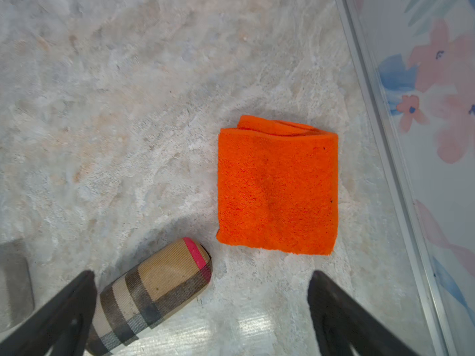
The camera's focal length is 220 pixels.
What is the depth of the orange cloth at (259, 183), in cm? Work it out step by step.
Real span: about 14.3 cm
Endpoints: (217, 183), (337, 185)
Span in the image = sqrt((337 - 217)^2 + (185 - 183)^2) = 120 px
Distance = focal length * real span / span in the image = 220 * 14.3 / 120 = 26.2 cm
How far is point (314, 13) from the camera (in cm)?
32.8
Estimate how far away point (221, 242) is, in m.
0.29
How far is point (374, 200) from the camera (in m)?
0.29
